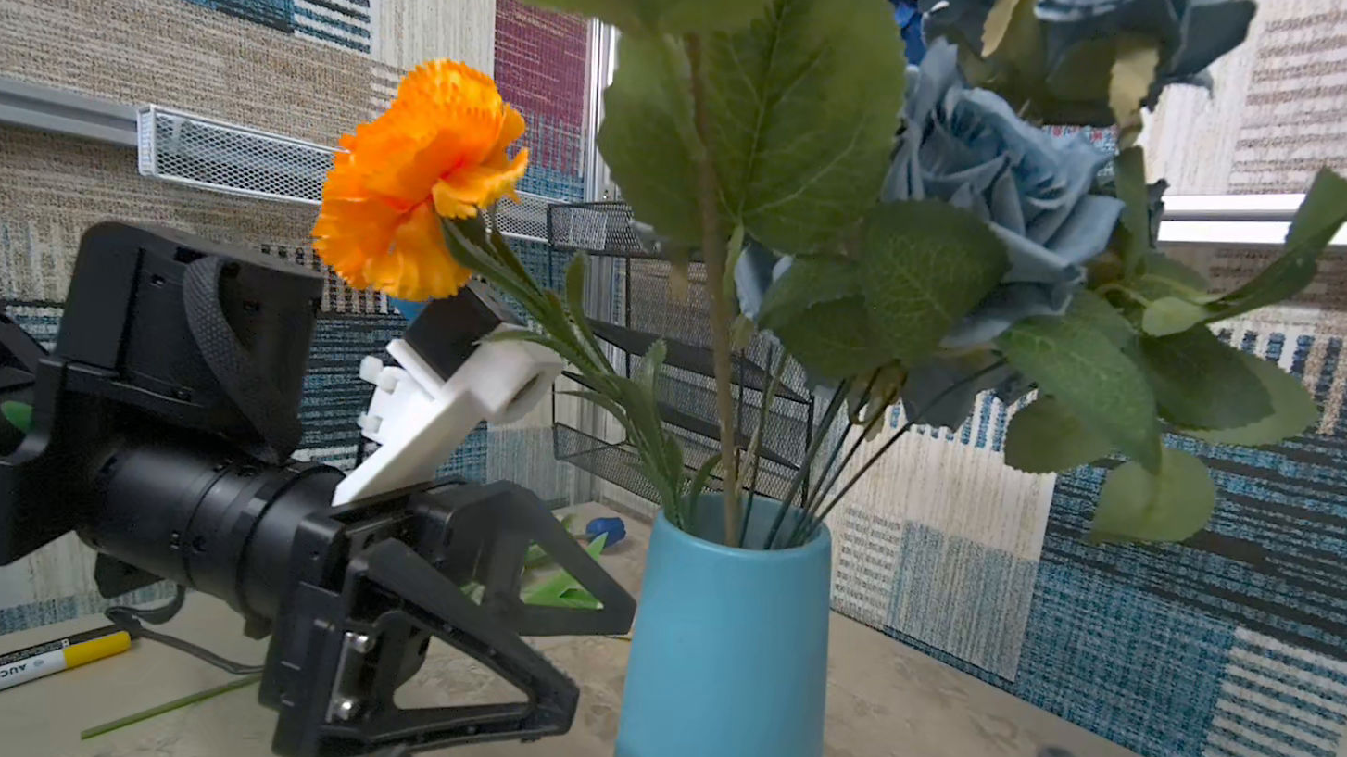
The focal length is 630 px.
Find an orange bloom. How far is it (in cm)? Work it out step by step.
Pixel: (426, 167)
Edge pixels: (361, 287), (481, 74)
Span in the image = √((481 − 361)² + (287 − 74)²) = 244 px
True span ≈ 7.0 cm
Distance from the camera = focal length × true span / span in the image = 630 × 7.0 / 244 = 18.1 cm
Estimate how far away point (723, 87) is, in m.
0.147
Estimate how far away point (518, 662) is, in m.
0.195
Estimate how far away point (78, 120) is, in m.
0.510
